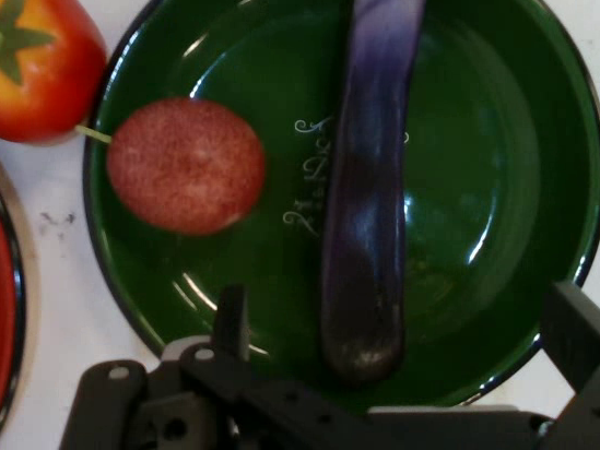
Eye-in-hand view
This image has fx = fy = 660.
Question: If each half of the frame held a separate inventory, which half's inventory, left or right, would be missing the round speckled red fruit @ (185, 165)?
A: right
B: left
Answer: A: right

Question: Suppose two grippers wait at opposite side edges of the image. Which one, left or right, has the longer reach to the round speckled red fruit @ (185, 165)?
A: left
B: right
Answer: B: right

